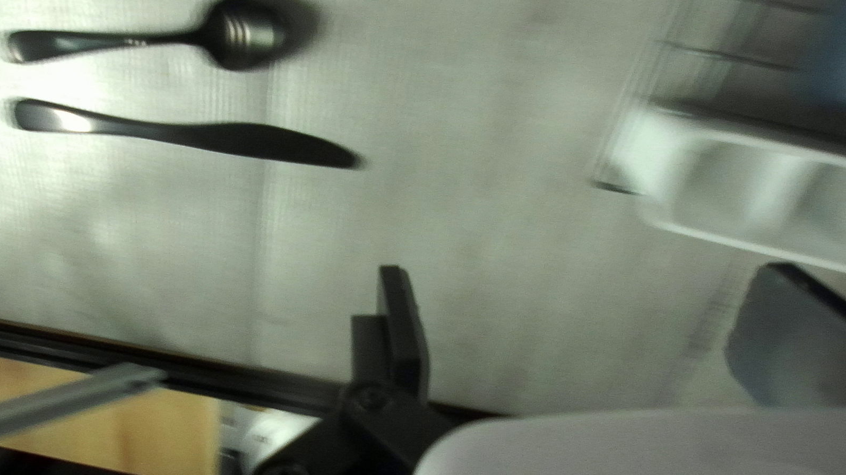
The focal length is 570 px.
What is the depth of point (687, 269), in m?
0.363
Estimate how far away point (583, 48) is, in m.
0.312
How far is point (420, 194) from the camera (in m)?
0.368
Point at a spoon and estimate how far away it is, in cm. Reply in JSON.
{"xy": [240, 32], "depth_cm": 31.7}
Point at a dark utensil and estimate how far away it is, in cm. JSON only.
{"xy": [251, 140], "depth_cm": 36.8}
